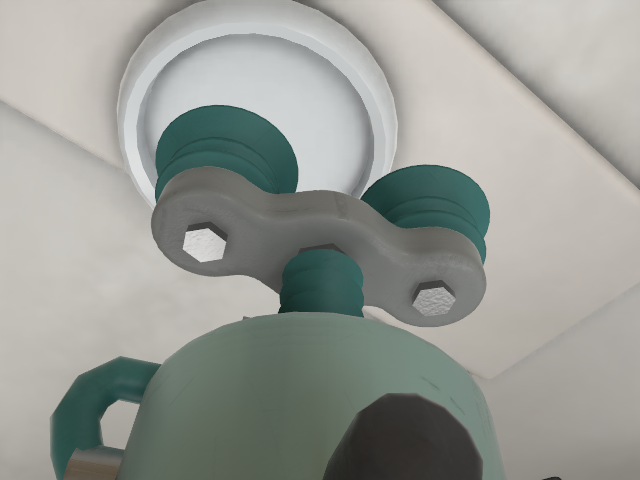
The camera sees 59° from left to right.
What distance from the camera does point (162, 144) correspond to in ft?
0.41

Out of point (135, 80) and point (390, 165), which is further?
point (390, 165)

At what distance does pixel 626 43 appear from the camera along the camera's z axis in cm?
26.6

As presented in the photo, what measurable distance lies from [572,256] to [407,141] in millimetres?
126

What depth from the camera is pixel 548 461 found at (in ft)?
1.60

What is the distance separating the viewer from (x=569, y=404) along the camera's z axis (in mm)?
439

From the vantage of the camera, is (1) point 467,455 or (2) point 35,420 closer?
(1) point 467,455

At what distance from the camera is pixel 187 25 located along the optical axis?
8.89 inches

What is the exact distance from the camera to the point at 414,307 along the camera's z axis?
0.12 meters

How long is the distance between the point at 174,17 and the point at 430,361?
0.689ft

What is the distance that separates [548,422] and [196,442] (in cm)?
46.0

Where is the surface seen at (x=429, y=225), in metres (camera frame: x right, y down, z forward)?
(0.023, -0.003, 0.119)

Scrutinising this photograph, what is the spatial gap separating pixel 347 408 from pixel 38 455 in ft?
1.70

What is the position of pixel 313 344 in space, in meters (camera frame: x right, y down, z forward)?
(-0.001, 0.012, 0.065)

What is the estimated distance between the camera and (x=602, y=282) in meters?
0.34

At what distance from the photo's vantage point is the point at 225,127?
0.392 ft

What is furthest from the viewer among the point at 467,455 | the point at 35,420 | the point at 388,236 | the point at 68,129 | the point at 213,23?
the point at 35,420

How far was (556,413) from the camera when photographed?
1.463 feet

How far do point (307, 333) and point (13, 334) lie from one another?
0.39 m

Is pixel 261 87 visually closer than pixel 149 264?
Yes

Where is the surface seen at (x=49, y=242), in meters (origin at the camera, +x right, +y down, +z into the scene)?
(-0.164, 0.002, 0.340)

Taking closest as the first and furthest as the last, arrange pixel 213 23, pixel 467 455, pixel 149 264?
pixel 467 455
pixel 213 23
pixel 149 264
